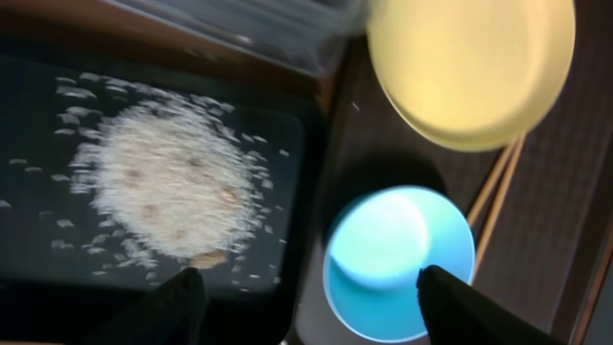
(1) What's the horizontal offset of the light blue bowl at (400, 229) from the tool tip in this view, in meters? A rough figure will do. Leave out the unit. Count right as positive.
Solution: +0.08
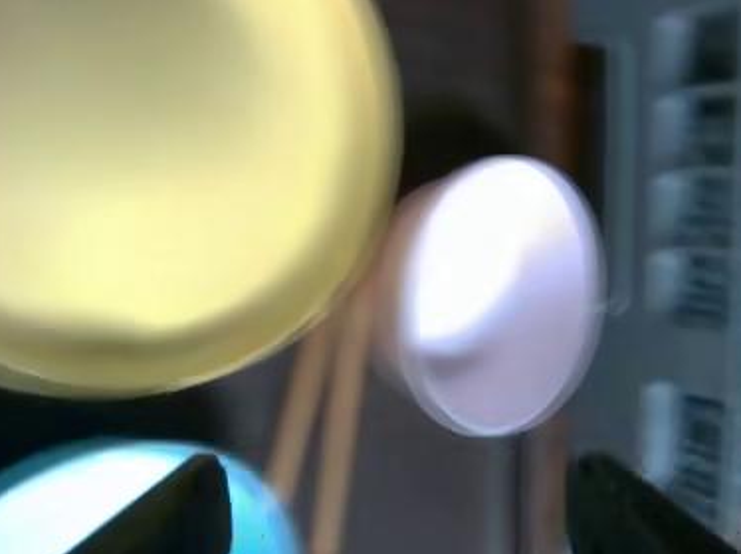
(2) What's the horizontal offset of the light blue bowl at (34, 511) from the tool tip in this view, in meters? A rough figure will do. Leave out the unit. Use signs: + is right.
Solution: -0.12
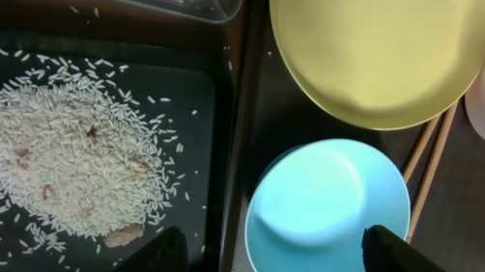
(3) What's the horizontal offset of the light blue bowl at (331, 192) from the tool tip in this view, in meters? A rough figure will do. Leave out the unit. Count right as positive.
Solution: +0.05
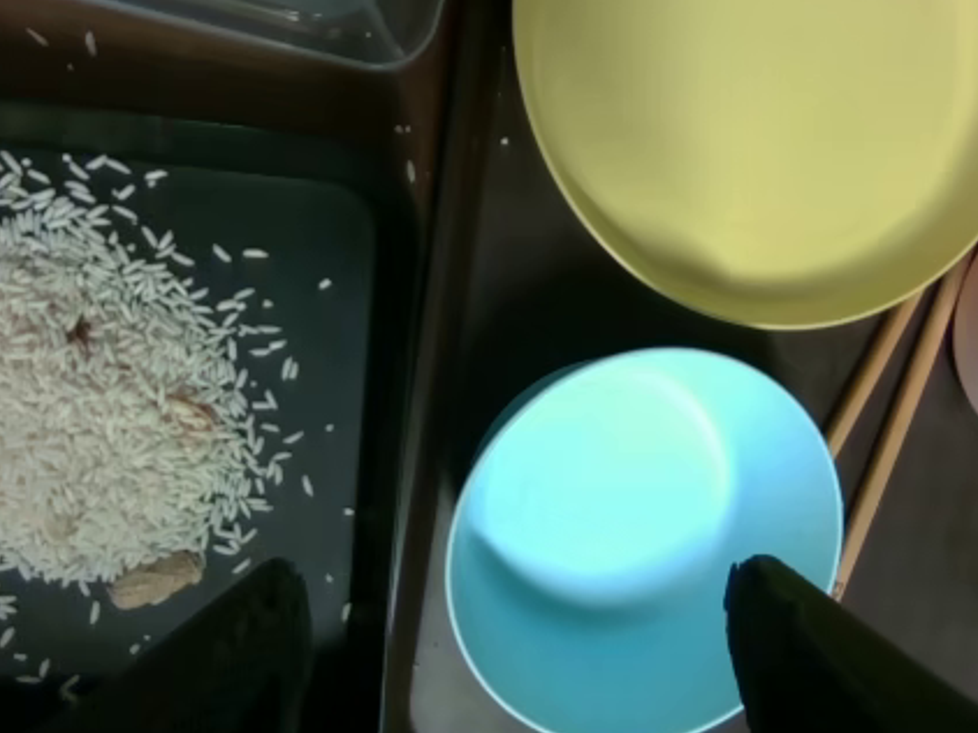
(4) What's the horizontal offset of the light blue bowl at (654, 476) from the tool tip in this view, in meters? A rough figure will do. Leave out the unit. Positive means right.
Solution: +0.05
